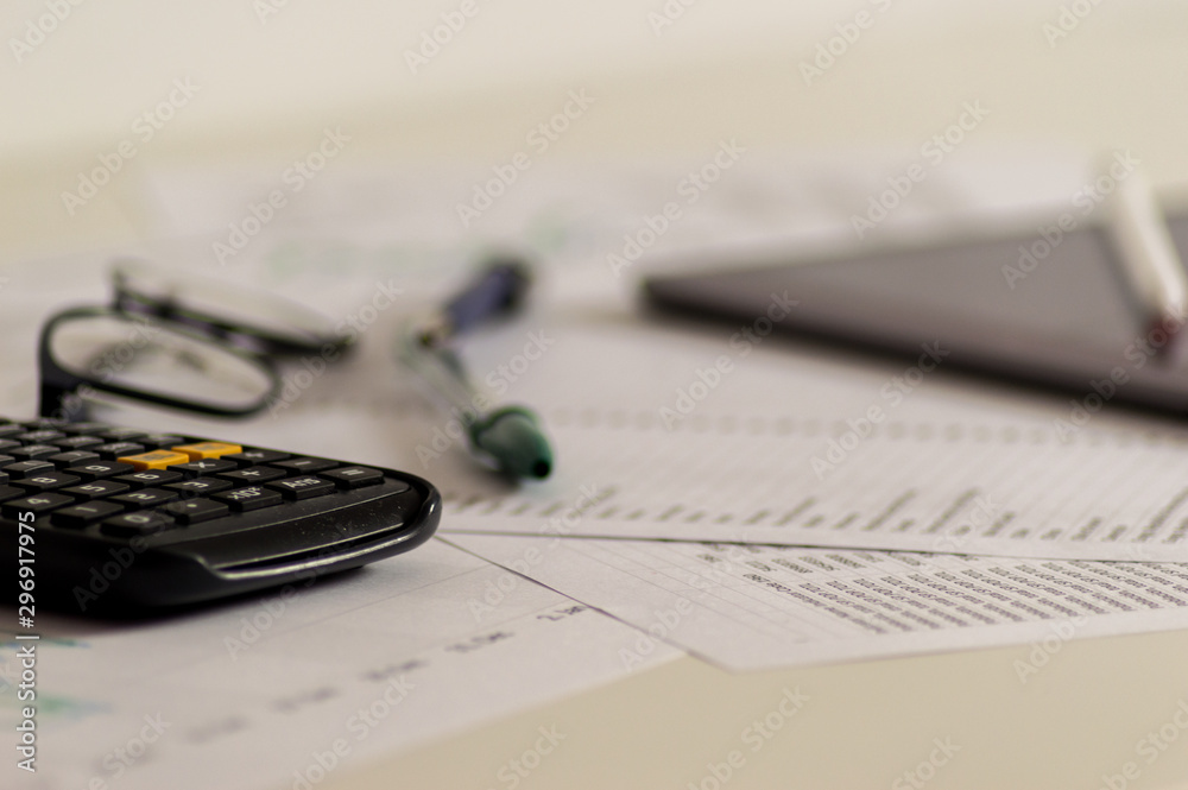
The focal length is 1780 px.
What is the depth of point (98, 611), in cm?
32.0
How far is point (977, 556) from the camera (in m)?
0.35
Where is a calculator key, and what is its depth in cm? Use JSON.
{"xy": [155, 459], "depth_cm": 34.9}
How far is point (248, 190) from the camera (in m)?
0.68
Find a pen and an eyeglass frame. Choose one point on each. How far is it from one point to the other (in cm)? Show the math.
Pen: pixel (455, 387), depth ≈ 44.5 cm
Eyeglass frame: pixel (187, 324), depth ≈ 47.1 cm
Difference in the image plane ≈ 7.5 cm
Depth difference = 47.1 - 44.5 = 2.6 cm
Total distance = sqrt(difference in the image plane^2 + depth difference^2) = sqrt(7.5^2 + 2.6^2) = 7.9 cm
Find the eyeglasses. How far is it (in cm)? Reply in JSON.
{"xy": [176, 346], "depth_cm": 44.2}
